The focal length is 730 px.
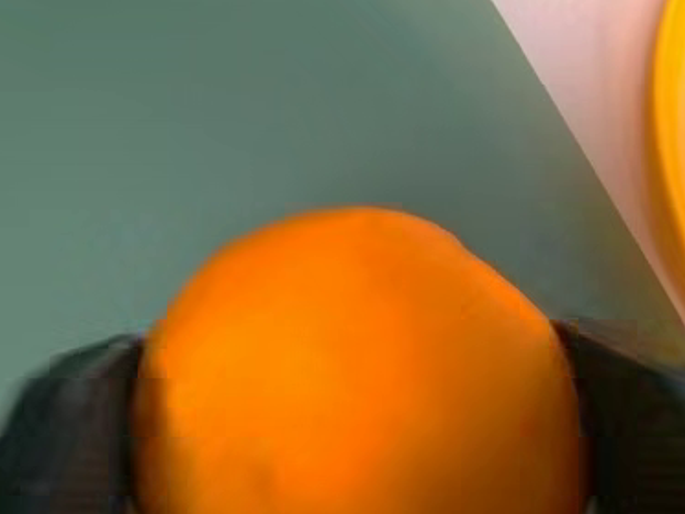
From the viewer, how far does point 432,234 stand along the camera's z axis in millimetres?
92

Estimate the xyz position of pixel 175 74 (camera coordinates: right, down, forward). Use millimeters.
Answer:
(-37, -40, 159)

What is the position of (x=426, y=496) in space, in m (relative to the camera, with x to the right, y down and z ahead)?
(0.009, 0.025, 0.075)

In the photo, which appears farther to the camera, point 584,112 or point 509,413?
point 584,112

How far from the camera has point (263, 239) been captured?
3.56 inches

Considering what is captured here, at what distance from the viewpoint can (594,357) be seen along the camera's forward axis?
89 mm

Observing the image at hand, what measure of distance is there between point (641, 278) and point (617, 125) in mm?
37

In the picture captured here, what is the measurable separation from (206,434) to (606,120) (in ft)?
0.438

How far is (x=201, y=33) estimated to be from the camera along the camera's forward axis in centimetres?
16.4

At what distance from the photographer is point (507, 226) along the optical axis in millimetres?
160

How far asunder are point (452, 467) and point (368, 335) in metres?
0.016

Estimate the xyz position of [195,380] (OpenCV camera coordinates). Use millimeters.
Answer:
(-17, 14, 81)

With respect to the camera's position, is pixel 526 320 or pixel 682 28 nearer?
pixel 526 320

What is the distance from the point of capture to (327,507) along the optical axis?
73 mm

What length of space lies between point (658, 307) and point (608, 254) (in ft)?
0.050

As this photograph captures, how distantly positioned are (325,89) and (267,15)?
2.3 cm

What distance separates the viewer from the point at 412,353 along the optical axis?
79 millimetres

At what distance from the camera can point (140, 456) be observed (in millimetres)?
82

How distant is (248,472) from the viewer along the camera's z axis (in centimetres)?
7.5

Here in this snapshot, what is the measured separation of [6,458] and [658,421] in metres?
0.064

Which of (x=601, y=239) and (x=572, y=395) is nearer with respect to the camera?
(x=572, y=395)
